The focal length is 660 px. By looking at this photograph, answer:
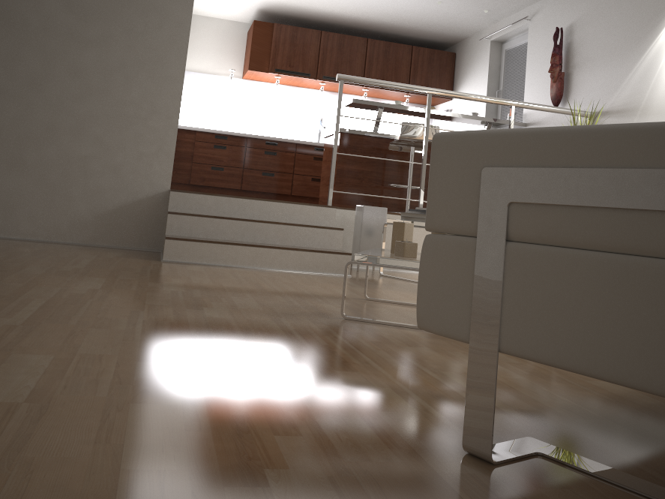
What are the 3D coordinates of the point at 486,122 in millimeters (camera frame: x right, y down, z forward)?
(1584, -1295, 6670)

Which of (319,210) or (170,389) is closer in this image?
(170,389)

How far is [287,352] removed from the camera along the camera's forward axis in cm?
190

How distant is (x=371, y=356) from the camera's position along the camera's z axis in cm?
196

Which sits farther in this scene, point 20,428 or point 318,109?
point 318,109

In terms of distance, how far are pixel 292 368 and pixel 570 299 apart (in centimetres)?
83

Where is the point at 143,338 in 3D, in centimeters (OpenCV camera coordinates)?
(-52, 24, 188)

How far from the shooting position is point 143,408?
1279 millimetres

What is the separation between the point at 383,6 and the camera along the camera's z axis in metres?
7.16

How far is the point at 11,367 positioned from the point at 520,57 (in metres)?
6.76

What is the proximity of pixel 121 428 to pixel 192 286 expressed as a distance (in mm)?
1938

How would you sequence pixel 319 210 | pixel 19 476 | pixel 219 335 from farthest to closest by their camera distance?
1. pixel 319 210
2. pixel 219 335
3. pixel 19 476

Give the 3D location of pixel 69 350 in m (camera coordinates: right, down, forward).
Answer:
(-0.64, 0.24, 1.65)

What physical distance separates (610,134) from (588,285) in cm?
24

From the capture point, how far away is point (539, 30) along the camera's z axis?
257 inches

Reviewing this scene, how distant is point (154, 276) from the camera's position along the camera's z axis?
329 centimetres

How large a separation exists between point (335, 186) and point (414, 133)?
97 cm

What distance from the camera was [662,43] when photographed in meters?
4.87

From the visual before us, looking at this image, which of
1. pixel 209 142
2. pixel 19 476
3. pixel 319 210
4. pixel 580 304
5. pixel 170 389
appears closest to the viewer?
pixel 19 476

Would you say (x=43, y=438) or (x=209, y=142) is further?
(x=209, y=142)

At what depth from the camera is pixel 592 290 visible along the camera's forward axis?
104 centimetres

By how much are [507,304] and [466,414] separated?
21 centimetres

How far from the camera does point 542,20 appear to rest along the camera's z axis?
6.47 meters
